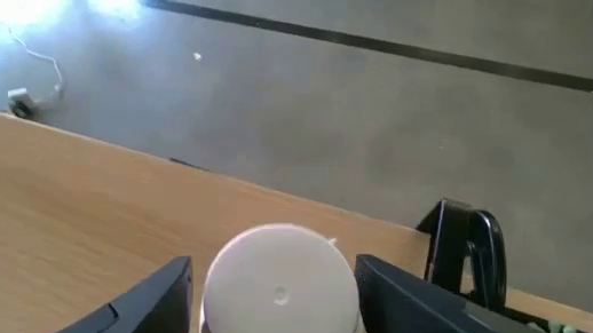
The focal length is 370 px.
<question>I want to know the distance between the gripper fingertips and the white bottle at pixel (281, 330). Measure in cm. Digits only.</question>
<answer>2.5</answer>
